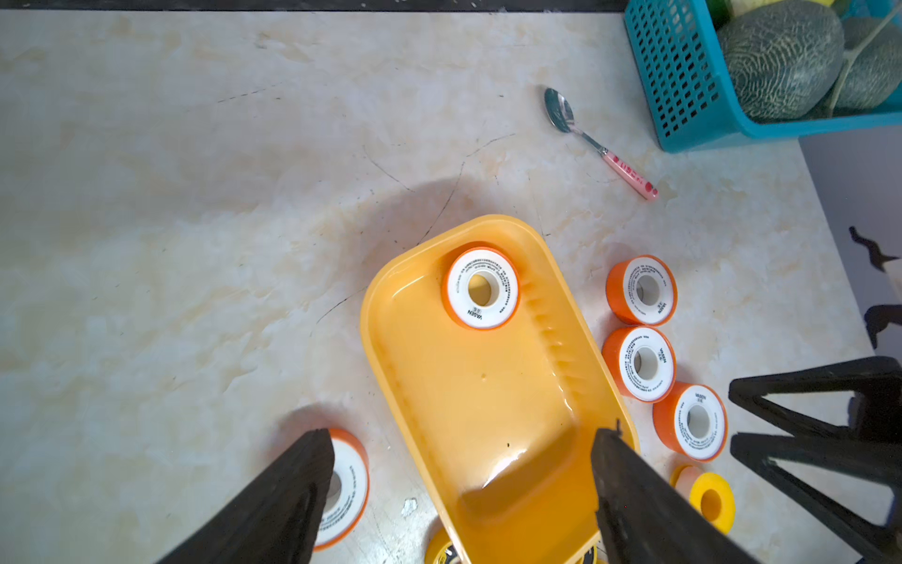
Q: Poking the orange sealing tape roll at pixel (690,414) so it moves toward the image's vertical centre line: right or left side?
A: right
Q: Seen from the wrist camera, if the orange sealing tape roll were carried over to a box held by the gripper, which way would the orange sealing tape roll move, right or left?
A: left
